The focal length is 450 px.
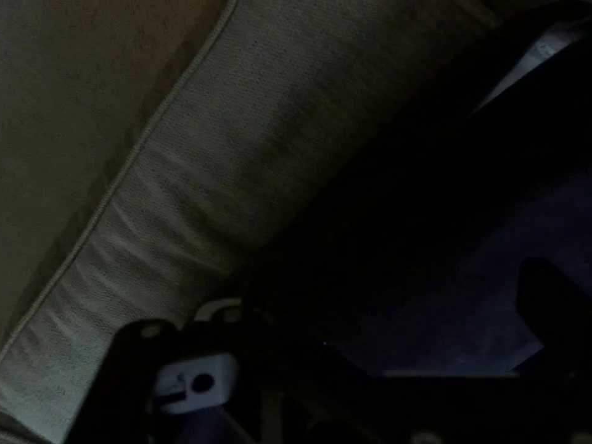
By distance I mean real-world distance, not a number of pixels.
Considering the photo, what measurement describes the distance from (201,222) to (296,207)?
0.266 feet

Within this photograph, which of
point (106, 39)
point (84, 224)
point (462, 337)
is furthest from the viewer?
point (106, 39)

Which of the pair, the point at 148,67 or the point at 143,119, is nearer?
the point at 143,119

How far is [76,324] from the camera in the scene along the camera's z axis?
43.0 centimetres

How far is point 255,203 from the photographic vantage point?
1.224 feet

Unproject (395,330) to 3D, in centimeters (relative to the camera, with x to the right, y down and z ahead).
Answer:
(5.9, 6.4, 26.5)

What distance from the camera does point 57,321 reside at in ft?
1.432

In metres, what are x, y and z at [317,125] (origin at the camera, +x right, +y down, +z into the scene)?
(0.017, -0.074, 0.349)

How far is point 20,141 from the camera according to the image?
827 mm

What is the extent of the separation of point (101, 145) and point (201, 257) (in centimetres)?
52.7

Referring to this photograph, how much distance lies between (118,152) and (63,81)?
1.512ft

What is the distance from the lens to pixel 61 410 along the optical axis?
1.500 ft

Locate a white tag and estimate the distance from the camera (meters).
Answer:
(535, 55), 0.257 meters

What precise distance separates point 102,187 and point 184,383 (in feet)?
1.162

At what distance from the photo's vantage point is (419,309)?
262mm

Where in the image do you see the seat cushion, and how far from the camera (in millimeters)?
(184, 192), 378 millimeters

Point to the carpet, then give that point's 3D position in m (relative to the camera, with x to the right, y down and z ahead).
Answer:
(36,173), at (-0.473, -0.088, 0.844)

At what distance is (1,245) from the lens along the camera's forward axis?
894mm

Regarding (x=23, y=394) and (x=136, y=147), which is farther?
(x=23, y=394)

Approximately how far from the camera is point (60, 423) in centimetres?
46.4
